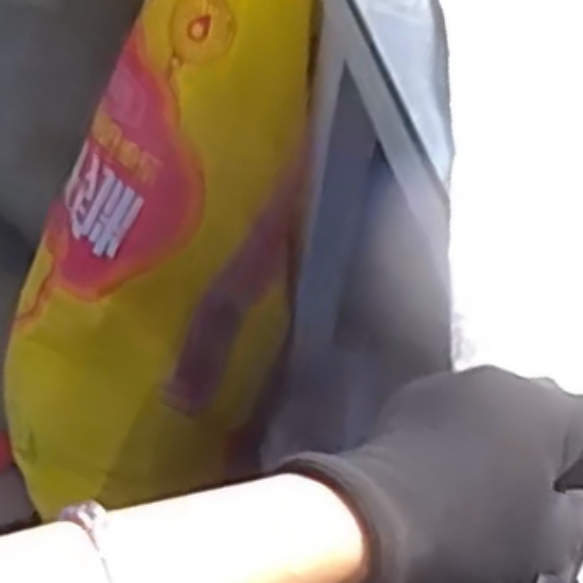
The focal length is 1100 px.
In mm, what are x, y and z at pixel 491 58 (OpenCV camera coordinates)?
(124, -145, 685)

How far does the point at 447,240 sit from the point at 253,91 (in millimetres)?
314

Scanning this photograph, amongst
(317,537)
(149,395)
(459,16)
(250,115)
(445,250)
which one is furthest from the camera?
(149,395)

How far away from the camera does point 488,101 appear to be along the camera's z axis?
658 millimetres

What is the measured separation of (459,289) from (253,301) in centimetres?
39.9

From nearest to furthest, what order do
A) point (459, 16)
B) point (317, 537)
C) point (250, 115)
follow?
point (317, 537) < point (459, 16) < point (250, 115)

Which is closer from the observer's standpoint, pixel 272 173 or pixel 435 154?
pixel 435 154

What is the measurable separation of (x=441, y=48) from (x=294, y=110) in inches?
7.48

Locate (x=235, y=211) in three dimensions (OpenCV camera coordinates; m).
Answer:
(-0.046, -0.066, 0.894)

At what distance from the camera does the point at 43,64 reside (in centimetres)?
105.6

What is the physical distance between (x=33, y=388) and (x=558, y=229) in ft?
1.790

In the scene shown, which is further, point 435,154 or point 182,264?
point 182,264

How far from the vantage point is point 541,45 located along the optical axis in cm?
70.6

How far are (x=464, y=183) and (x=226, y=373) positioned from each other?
0.417m

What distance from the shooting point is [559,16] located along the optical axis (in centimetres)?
72.6

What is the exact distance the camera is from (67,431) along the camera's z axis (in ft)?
3.192

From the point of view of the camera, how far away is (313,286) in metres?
0.946

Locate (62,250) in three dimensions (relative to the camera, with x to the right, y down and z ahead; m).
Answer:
(-0.198, -0.035, 0.939)

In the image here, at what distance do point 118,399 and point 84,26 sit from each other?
1.162 ft

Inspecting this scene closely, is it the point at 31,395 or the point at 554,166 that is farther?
the point at 31,395

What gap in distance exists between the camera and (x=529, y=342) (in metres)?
0.553

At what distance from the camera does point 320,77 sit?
834 mm

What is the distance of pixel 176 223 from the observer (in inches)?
35.32
